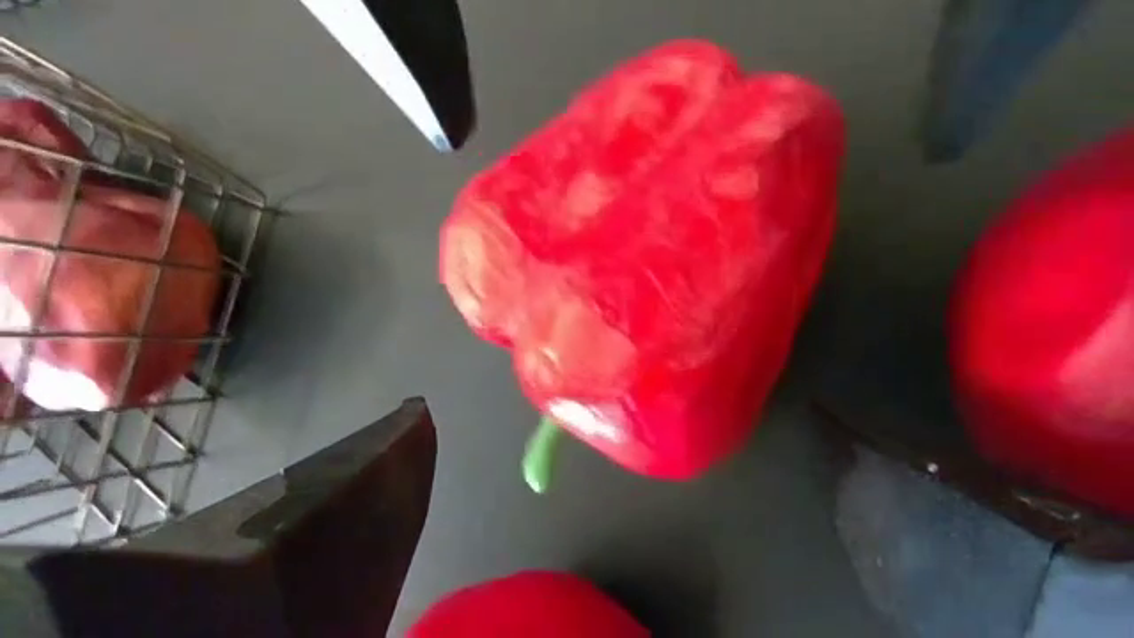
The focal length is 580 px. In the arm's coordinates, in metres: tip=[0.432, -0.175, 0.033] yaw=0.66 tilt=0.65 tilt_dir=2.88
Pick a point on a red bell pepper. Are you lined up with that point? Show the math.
Red bell pepper: pixel (635, 238)
Spot straight below the gripper: (624, 424)
Offset right in the image ≈ 0.014 m
Offset up in the image ≈ 0.026 m
Image right, in the arm's axes = (cos(yaw), sin(yaw)) = (cos(0.66), sin(0.66)) = (0.790, 0.613)
Image up, in the arm's axes = (-sin(yaw), cos(yaw)) = (-0.613, 0.790)
Move = offset right · image right + offset up · image up = 0.014 · (0.790, 0.613) + 0.026 · (-0.613, 0.790) = (-0.005, 0.029) m
New position = tip + move = (0.432, -0.175) + (-0.005, 0.029) = (0.427, -0.146) m
Distance to move = √((-0.005)² + 0.029²) = 0.029 m
Lined up (within 0.02 m)? 0.029 ≥ 0.02, so no
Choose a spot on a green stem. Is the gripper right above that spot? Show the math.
Green stem: pixel (541, 454)
Spot straight below the gripper: (624, 424)
Offset right in the image ≈ -0.034 m
Offset up in the image ≈ -0.008 m
Image right, in the arm's axes = (cos(yaw), sin(yaw)) = (cos(0.66), sin(0.66)) = (0.790, 0.613)
Image up, in the arm's axes = (-sin(yaw), cos(yaw)) = (-0.613, 0.790)
Move = offset right · image right + offset up · image up = -0.034 · (0.790, 0.613) + (-0.008) · (-0.613, 0.790) = (-0.022, -0.027) m
New position = tip + move = (0.432, -0.175) + (-0.022, -0.027) = (0.410, -0.202) m
Distance to move = √((-0.022)² + (-0.027)²) = 0.035 m
Lined up (within 0.02 m)? 0.035 ≥ 0.02, so no
